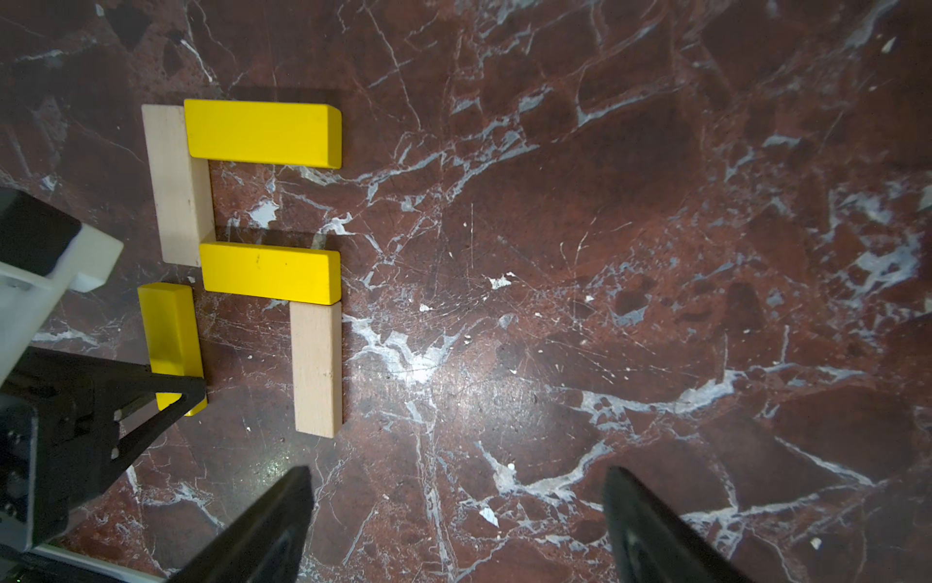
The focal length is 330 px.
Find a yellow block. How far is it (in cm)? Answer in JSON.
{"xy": [260, 132], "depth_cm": 18.6}
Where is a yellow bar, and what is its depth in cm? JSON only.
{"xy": [292, 274], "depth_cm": 20.3}
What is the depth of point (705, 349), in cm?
18.6
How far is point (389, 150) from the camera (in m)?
0.191
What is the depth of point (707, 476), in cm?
20.2
